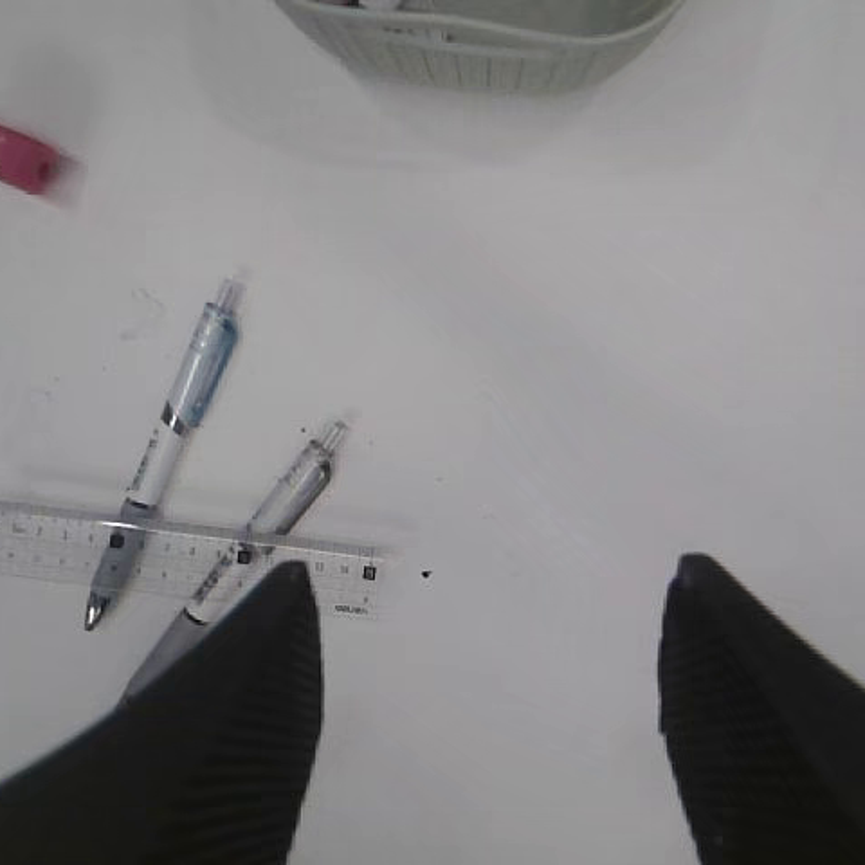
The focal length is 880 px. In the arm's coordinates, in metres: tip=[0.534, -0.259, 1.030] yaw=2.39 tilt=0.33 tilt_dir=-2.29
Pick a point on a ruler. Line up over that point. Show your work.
Ruler: pixel (29, 541)
Where the gripper would land: (482, 406)
Offset right in the image ~ -0.179 m
Offset up in the image ~ -0.052 m
Image right, in the arm's axes = (cos(yaw), sin(yaw)) = (cos(2.39), sin(2.39)) = (-0.731, 0.683)
Image up, in the arm's axes = (-sin(yaw), cos(yaw)) = (-0.683, -0.731)
Move = offset right * image right + offset up * image up = -0.179 * (-0.731, 0.683) + (-0.052) * (-0.683, -0.731) = (0.166, -0.084) m
Target = tip + move = (0.534, -0.259) + (0.166, -0.084) = (0.700, -0.343) m
Distance to move = sqrt(0.166**2 + (-0.084)**2) = 0.186 m
Lined up already (within 0.02 m)? 0.186 >= 0.02, so no
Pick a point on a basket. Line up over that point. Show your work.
Basket: pixel (505, 45)
Where the gripper would land: (482, 406)
Offset right in the image ~ 0.008 m
Offset up in the image ~ 0.121 m
Image right, in the arm's axes = (cos(yaw), sin(yaw)) = (cos(2.39), sin(2.39)) = (-0.731, 0.683)
Image up, in the arm's axes = (-sin(yaw), cos(yaw)) = (-0.683, -0.731)
Move = offset right * image right + offset up * image up = 0.008 * (-0.731, 0.683) + 0.121 * (-0.683, -0.731) = (-0.088, -0.083) m
Target = tip + move = (0.534, -0.259) + (-0.088, -0.083) = (0.446, -0.342) m
Distance to move = sqrt((-0.088)**2 + (-0.083)**2) = 0.121 m
Lined up already (within 0.02 m)? 0.121 >= 0.02, so no
